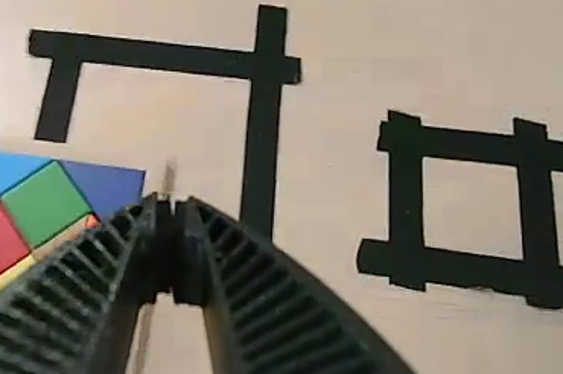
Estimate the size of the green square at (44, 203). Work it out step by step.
Real size ≈ 3.5 cm
Endpoints: (16, 223), (73, 185)
Size in the image = √((73 − 16)² + (223 − 185)²) = 69 px
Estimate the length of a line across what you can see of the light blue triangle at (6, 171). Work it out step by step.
Real size ≈ 2.1 cm
Endpoints: (4, 191), (9, 152)
Size in the image = √((9 − 4)² + (191 − 152)²) = 39 px
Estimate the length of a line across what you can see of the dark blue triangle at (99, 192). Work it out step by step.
Real size ≈ 2.6 cm
Endpoints: (97, 214), (103, 166)
Size in the image = √((103 − 97)² + (214 − 166)²) = 48 px
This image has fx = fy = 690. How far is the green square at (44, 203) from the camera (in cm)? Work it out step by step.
Distance from the camera = focal length × real size / size in the image = 690 × 3.5 / 69 = 35.0 cm
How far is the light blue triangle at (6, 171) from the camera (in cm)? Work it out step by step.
Distance from the camera = focal length × real size / size in the image = 690 × 2.1 / 39 = 37.2 cm
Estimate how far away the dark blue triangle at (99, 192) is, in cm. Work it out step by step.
Distance from the camera = focal length × real size / size in the image = 690 × 2.6 / 48 = 37.4 cm
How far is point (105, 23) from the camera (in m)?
0.41
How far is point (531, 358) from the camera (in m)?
0.33
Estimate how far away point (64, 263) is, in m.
0.11
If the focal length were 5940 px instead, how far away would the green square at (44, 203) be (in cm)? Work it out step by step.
Distance from the camera = focal length × real size / size in the image = 5940 × 3.5 / 69 = 301.3 cm
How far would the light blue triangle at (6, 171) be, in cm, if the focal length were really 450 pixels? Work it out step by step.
Distance from the camera = focal length × real size / size in the image = 450 × 2.1 / 39 = 24.2 cm
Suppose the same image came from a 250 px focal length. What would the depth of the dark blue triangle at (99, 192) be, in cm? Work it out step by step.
Distance from the camera = focal length × real size / size in the image = 250 × 2.6 / 48 = 13.5 cm
